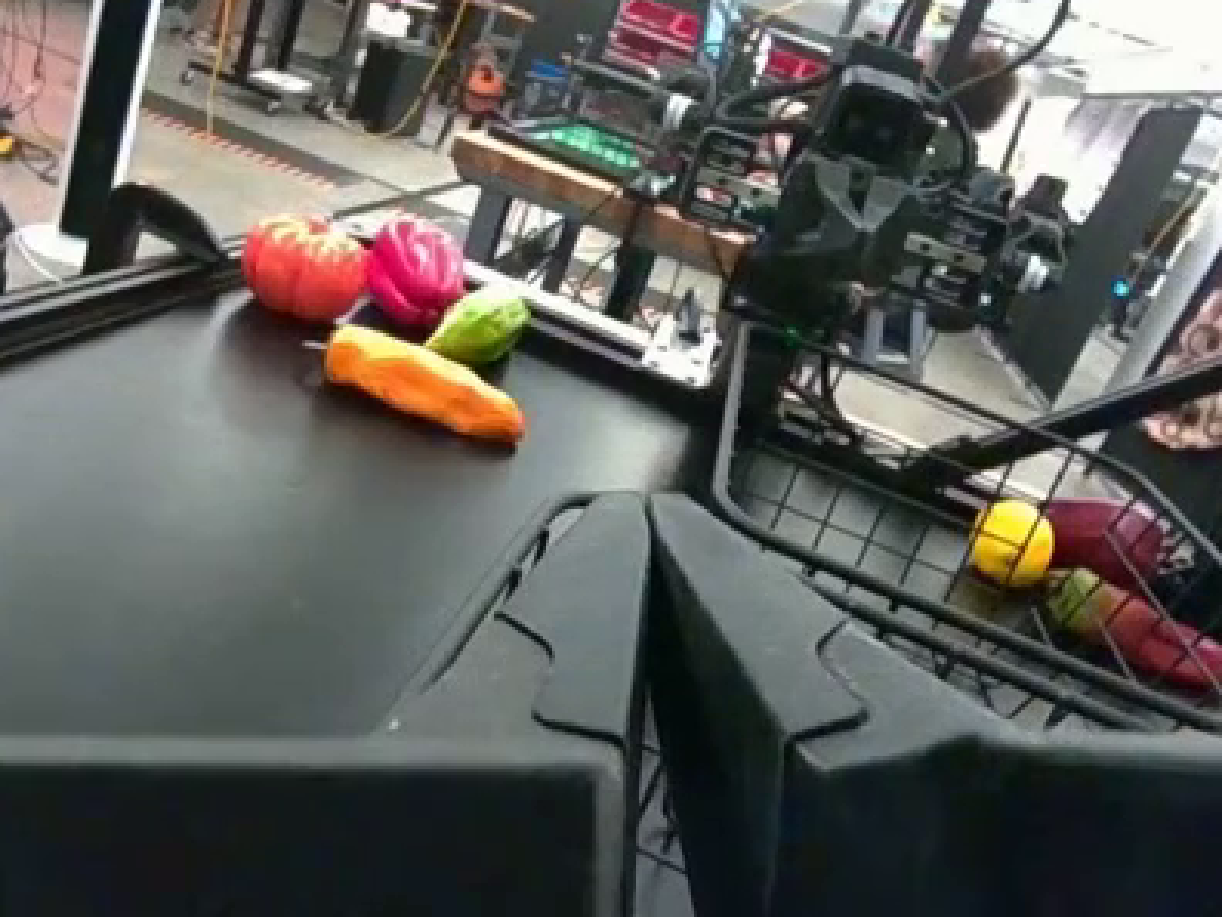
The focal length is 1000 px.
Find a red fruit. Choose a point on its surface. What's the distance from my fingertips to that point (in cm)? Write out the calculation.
Where the fingertips would meet: pixel (654, 545), depth: about 11.0 cm
Red fruit: pixel (297, 257), depth: about 64.7 cm
Forward = object depth - fingertip depth = 64.7 - 11.0 = 53.7 cm
Right of the fingertips: about -18.1 cm
Down from the fingertips: about -9.2 cm
Total distance = sqrt(forward^2 + right^2 + down^2) = sqrt(53.7^2 + (-18.1)^2 + (-9.2)^2) = 57.4 cm
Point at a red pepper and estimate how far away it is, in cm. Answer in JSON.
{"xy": [1106, 529], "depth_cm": 65.8}
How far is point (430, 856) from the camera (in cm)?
3.5
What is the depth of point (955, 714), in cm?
6.1
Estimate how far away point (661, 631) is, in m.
0.09
